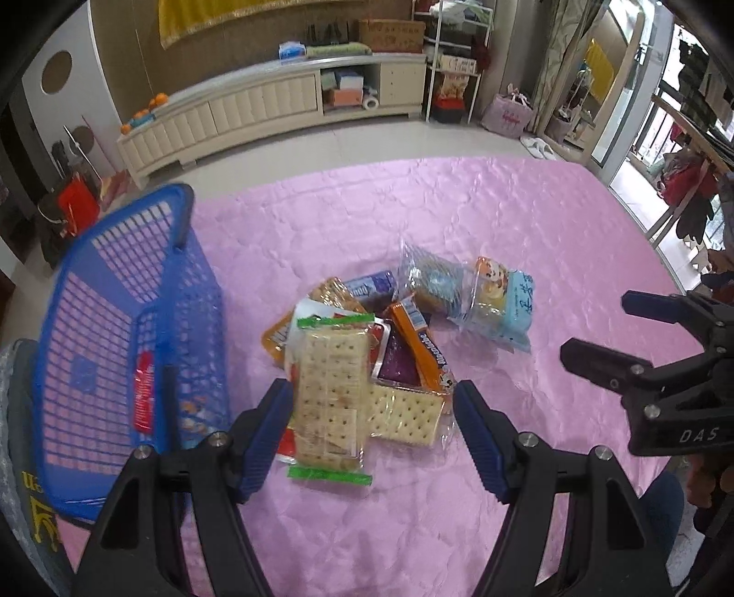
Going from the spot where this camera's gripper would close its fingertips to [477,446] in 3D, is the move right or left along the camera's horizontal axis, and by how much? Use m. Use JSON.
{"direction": "right", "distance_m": 0.036}

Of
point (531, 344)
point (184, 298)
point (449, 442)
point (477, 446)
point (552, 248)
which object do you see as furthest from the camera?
point (552, 248)

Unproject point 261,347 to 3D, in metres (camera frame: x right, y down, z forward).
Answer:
(-0.103, 0.037, 0.249)

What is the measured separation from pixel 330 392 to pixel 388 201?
10.04 inches

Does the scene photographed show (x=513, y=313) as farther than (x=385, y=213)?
No

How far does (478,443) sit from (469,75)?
1737 mm

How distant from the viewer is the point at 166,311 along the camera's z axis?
0.128 metres

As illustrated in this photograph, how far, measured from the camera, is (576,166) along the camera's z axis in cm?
45.0

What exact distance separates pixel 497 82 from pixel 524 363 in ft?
5.655

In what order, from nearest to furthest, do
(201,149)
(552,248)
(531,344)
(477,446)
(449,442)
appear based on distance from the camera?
(477,446) < (449,442) < (531,344) < (552,248) < (201,149)

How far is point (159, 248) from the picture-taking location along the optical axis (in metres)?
0.221

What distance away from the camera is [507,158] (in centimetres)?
42.4

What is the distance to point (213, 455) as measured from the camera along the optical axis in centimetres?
6.3

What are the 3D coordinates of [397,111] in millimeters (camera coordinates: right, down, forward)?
(144, -1104, 1298)

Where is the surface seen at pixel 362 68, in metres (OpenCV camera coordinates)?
(-0.048, -1.248, 1.074)

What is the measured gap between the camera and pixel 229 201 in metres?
0.353

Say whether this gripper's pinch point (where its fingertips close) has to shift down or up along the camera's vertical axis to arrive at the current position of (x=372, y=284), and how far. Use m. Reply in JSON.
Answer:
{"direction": "up", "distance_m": 0.056}

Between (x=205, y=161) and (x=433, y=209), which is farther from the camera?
(x=205, y=161)

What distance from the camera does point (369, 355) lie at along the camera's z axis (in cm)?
21.7

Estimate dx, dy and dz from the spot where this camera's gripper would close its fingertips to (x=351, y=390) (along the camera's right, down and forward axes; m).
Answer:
(-0.015, 0.026, 0.070)

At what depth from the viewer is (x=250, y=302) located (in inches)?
10.72

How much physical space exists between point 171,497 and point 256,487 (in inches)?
1.19

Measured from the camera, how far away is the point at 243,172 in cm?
109.3

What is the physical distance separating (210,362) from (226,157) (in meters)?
1.420

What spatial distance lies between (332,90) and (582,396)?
1.555 metres

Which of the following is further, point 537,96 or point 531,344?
point 537,96

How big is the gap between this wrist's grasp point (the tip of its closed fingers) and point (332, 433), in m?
0.088
